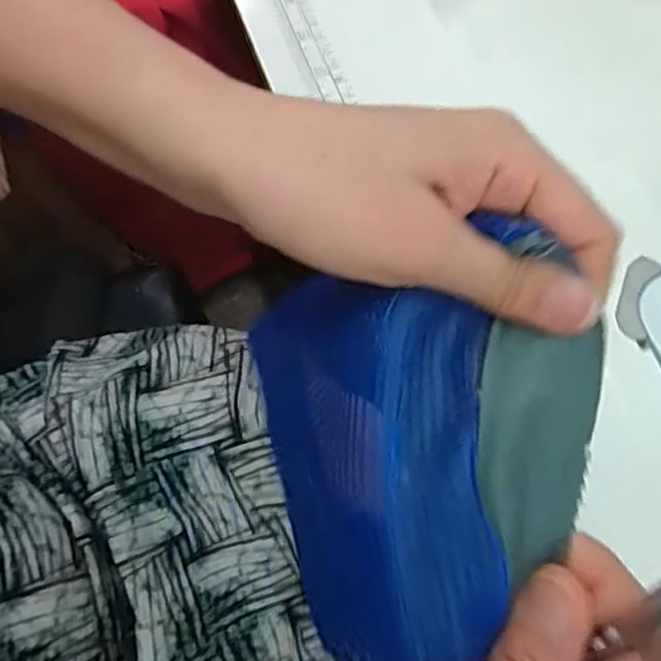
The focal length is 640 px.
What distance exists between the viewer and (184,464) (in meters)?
0.42

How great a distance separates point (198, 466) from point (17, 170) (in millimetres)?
350

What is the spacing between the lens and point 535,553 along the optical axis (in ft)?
0.64

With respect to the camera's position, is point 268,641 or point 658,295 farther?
point 268,641

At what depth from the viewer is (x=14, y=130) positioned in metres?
0.57

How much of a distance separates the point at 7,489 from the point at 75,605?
75mm

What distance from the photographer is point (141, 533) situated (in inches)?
16.60

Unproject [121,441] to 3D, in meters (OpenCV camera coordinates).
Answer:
(-0.124, 0.062, 0.431)

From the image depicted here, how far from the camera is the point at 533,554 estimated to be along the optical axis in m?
0.20

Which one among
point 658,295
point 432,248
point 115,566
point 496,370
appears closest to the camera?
point 432,248

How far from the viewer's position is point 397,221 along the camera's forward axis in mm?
169

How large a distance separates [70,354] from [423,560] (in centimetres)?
34.8

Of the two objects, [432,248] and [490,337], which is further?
[490,337]

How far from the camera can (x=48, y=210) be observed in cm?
63.0

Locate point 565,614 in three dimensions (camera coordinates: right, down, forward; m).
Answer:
(0.067, 0.076, 0.187)

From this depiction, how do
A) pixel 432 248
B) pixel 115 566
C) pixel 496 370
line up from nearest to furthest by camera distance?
pixel 432 248 → pixel 496 370 → pixel 115 566

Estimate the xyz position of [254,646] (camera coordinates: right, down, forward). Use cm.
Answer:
(-4.0, 18.3, 43.7)

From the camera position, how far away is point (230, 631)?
1.425 feet

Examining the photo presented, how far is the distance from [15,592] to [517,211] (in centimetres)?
33.2

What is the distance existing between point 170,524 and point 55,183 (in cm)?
34.6

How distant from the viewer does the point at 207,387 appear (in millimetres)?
424

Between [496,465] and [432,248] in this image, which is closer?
[432,248]

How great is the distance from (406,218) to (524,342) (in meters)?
0.06
